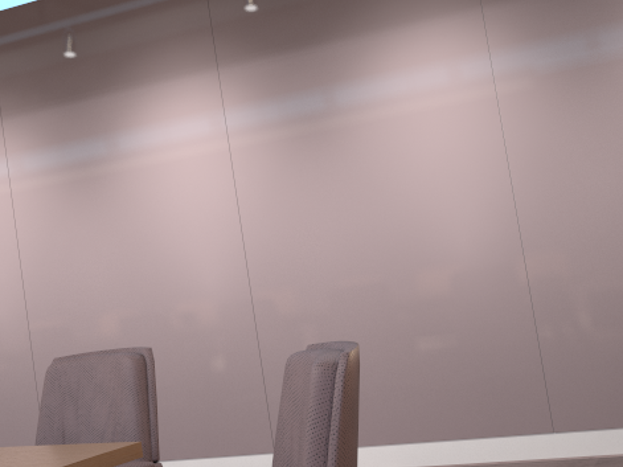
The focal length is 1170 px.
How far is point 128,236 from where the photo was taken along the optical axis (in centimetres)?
701

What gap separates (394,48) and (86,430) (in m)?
3.25

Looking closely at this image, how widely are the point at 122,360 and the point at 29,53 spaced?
3952 mm

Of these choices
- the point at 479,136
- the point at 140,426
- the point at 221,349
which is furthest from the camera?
the point at 221,349

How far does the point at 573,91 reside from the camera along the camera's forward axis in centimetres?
605

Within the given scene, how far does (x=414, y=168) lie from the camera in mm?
6358

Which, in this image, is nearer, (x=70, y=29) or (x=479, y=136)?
(x=479, y=136)

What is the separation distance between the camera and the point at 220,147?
677cm

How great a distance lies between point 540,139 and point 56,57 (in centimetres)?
301

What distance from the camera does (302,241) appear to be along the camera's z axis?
21.7 ft

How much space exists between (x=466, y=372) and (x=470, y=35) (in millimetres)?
1771

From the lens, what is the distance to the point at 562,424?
6.12 meters

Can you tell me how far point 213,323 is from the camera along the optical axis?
22.4 ft

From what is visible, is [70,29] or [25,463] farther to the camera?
[70,29]

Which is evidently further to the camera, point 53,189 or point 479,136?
point 53,189

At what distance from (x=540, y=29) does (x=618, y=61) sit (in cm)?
42

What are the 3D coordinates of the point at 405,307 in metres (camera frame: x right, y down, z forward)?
(0.50, 0.39, 6.40)

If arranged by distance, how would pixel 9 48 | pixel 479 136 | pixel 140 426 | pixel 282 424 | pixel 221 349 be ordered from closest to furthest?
pixel 282 424, pixel 140 426, pixel 479 136, pixel 221 349, pixel 9 48

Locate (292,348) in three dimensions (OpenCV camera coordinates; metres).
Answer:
(-0.11, 0.64, 6.64)

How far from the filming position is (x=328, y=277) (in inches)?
258

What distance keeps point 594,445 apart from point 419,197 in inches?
59.9

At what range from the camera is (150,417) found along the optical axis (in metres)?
3.72

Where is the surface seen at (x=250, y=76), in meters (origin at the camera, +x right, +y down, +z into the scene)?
(-0.35, -0.90, 6.69)
